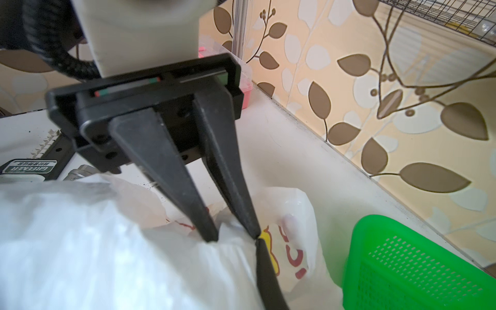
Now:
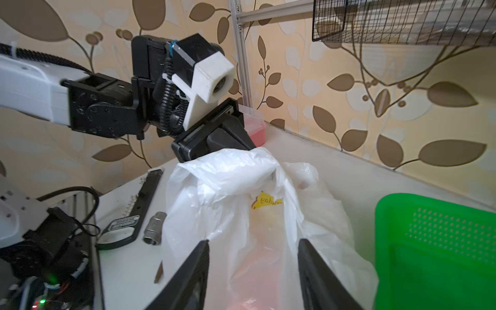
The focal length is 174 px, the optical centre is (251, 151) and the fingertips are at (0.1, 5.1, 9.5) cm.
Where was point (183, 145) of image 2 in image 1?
[84, 103]
